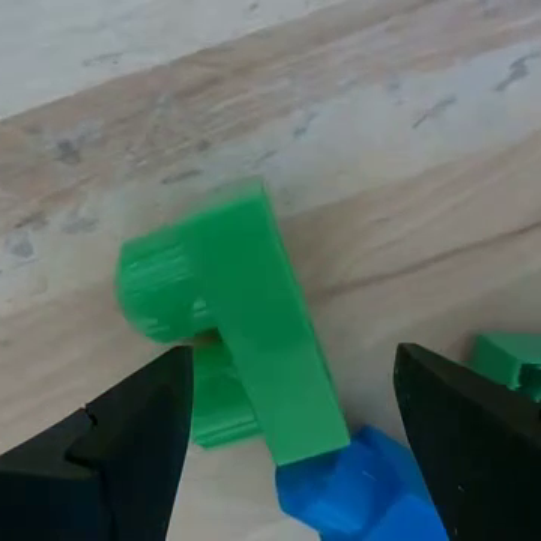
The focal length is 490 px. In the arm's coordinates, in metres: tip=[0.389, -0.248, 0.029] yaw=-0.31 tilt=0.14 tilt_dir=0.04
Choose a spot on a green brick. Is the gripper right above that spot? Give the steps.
Green brick: pixel (239, 338)
Going straight down, the gripper lands at: (290, 358)
Gap right in the image ≈ -0.011 m
Gap up in the image ≈ 0.004 m
Image right, in the arm's axes = (cos(yaw), sin(yaw)) = (cos(-0.31), sin(-0.31)) = (0.952, -0.305)
Image up, in the arm's axes = (-sin(yaw), cos(yaw)) = (0.305, 0.952)
Move = gap right × image right + gap up × image up = -0.011 × (0.952, -0.305) + 0.004 × (0.305, 0.952) = (-0.009, 0.007) m
New position = tip + move = (0.389, -0.248) + (-0.009, 0.007) = (0.380, -0.241) m
Length of the move = √((-0.009)² + 0.007²) = 0.011 m
Lined up (within 0.02 m)? 0.011 < 0.02, so yes
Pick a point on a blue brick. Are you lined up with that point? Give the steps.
Blue brick: pixel (362, 489)
Going straight down, the gripper lands at: (290, 358)
Gap right in the image ≈ 0.021 m
Gap up in the image ≈ -0.040 m
Image right, in the arm's axes = (cos(yaw), sin(yaw)) = (cos(-0.31), sin(-0.31)) = (0.952, -0.305)
Image up, in the arm's axes = (-sin(yaw), cos(yaw)) = (0.305, 0.952)
Move = gap right × image right + gap up × image up = 0.021 × (0.952, -0.305) + (-0.040) × (0.305, 0.952) = (0.008, -0.044) m
New position = tip + move = (0.389, -0.248) + (0.008, -0.044) = (0.397, -0.292) m
Length of the move = √(0.008² + (-0.044)²) = 0.045 m
Lined up (within 0.02 m)? 0.045 ≥ 0.02, so no
